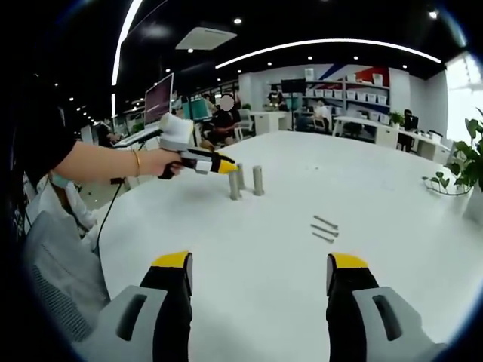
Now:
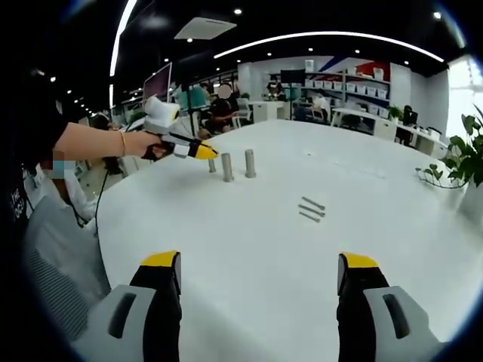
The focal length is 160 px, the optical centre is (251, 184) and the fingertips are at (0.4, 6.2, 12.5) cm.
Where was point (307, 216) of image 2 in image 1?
[321, 237]
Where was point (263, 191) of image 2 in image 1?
[273, 209]
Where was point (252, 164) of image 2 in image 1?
[260, 181]
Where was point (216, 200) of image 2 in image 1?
[224, 218]
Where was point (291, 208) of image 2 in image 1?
[303, 227]
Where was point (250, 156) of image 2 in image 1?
[259, 173]
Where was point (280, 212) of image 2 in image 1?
[292, 232]
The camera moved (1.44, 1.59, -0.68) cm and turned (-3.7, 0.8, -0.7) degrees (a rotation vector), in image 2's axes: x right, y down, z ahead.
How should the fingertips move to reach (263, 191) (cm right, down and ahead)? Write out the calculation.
Same point in image 1: (273, 209)
Lens distortion: small
Corrected for the turn = (273, 209) rotated by (3.7, -0.8, 0.7) degrees = (270, 199)
Disparity in y = 199 - 191 = 8 px, too small to triangulate
Depth by eye ≈ 32.6 cm
Right of the camera ≈ 2.4 cm
Down from the camera ≈ 1.6 cm
From the fingertips = (right, down, depth) - fingertips = (2.4, 1.6, 32.6) - (0.4, 6.2, 12.5) = (2.0, -4.6, 20.1) cm
Would the fingertips close on that exact spot? no
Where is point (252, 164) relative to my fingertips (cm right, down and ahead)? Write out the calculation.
Same point in image 1: (260, 181)
Lens distortion: small
Corrected for the turn = (260, 181) rotated by (3.7, -0.8, 0.7) degrees = (258, 171)
Disparity in y = 171 - 164 = 7 px, too small to triangulate
Depth by eye ≈ 36.7 cm
Right of the camera = (x - centre x) · depth / focal length = (252 - 251) · 36.7 / 160 = 0.2 cm
Down from the camera = (y - centre y) · depth / focal length = (164 - 184) · 36.7 / 160 = -4.6 cm
From the fingertips = (right, down, depth) - fingertips = (0.2, -4.6, 36.7) - (0.4, 6.2, 12.5) = (-0.2, -10.8, 24.2) cm
Would the fingertips close on that exact spot? no
